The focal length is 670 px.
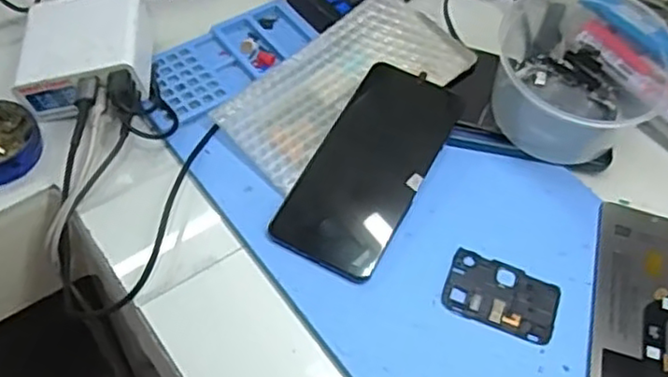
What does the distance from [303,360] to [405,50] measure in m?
0.237

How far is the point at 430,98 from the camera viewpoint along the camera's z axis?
1.557 feet

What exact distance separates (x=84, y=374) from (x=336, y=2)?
2.819 feet

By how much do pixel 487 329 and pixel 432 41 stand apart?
0.729 feet

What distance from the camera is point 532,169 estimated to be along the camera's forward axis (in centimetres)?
48.2

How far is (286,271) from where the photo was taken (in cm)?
41.4

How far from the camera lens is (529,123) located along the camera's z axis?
1.557 feet

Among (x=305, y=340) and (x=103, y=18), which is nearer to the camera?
(x=305, y=340)

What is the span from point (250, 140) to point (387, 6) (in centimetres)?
15.5

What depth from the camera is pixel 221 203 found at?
44.1 cm

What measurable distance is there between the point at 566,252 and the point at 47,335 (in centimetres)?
93.9

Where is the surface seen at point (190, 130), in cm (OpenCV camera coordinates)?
(-10.2, -4.1, 47.4)

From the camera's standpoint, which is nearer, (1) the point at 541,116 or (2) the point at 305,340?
(2) the point at 305,340

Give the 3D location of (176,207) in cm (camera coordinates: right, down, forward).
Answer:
(-10.4, 1.2, 43.8)

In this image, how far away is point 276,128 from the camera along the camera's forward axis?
0.466 metres

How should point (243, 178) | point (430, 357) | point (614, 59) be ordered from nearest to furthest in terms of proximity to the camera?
point (430, 357) → point (243, 178) → point (614, 59)

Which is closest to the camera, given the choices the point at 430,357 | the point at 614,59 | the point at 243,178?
the point at 430,357

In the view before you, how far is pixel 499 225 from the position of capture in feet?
1.478

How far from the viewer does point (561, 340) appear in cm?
40.2

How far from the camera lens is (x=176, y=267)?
41.5 centimetres

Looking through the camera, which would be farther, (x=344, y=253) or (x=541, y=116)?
(x=541, y=116)

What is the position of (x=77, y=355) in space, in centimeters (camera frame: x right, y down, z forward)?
(-43.6, 28.4, 112.2)

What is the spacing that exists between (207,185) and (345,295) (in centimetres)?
12.0
